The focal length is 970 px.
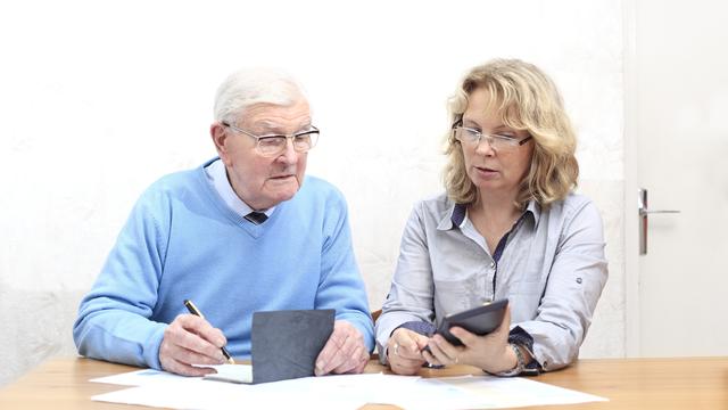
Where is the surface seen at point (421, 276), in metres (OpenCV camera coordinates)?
(0.14, 0.17, 2.33)

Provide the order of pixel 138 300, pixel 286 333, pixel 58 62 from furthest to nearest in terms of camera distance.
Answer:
pixel 58 62 > pixel 138 300 > pixel 286 333

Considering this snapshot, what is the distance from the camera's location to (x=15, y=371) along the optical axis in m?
3.34

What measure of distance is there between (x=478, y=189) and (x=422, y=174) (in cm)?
106

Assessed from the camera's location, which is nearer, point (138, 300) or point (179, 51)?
point (138, 300)

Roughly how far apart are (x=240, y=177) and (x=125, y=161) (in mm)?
1152

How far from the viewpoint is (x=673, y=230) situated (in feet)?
12.5

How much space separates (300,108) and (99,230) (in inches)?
54.7

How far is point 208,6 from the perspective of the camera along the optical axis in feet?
10.8

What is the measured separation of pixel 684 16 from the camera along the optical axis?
12.4ft

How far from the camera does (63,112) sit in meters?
3.27

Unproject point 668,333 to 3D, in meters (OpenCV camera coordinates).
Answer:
(1.20, 0.50, 3.80)

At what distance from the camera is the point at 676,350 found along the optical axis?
380cm

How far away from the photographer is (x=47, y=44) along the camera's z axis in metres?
3.26

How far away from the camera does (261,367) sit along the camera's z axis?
1778mm

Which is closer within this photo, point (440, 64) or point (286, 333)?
point (286, 333)

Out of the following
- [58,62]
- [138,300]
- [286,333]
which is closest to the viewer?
[286,333]

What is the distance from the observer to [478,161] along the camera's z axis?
2221mm

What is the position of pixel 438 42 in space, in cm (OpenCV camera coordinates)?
(26, -57, 340)

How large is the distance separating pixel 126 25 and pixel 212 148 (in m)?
0.50

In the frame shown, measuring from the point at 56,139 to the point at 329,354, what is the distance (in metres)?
1.76

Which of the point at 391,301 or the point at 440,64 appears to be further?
the point at 440,64

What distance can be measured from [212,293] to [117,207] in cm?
116
